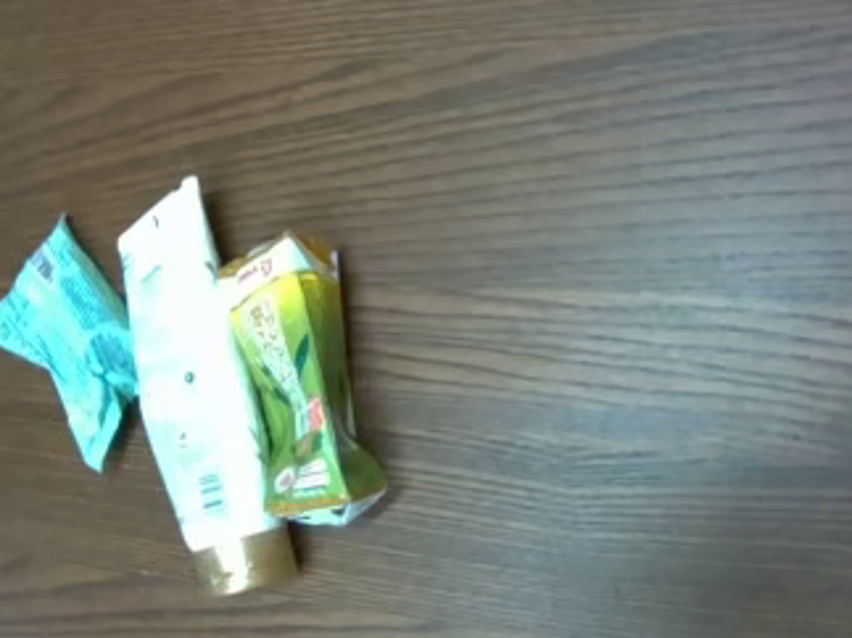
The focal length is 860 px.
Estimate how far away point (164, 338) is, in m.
0.44
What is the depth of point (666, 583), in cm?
38.3
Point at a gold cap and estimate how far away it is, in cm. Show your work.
Location: (243, 562)
Endpoints: (202, 578), (290, 551)
Span in the image = √((290 - 202)² + (578 - 551)²) = 92 px
Actual span ≈ 4.5 cm
Depth = focal length · actual span / span in the image = 860 · 4.5 / 92 = 42.1 cm
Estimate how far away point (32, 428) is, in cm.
50.9
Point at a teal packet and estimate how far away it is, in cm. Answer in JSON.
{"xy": [56, 322], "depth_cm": 47.4}
